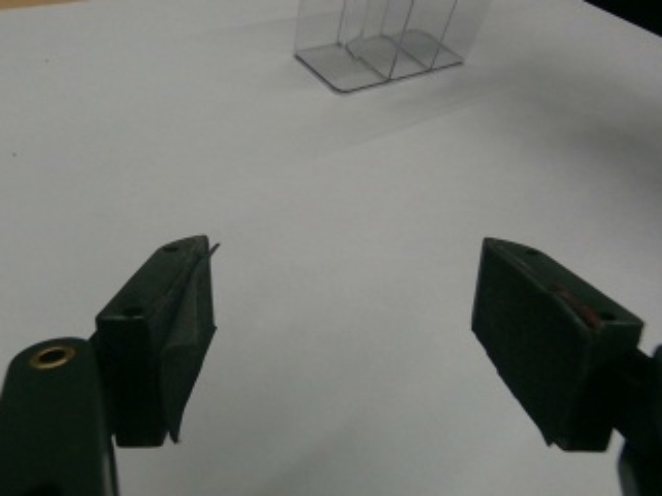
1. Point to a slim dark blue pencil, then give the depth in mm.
I can't answer that: there isn't a slim dark blue pencil in the photo.
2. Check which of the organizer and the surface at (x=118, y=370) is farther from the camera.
That would be the organizer.
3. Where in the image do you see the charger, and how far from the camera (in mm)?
I can't tell, because I don't see any charger.
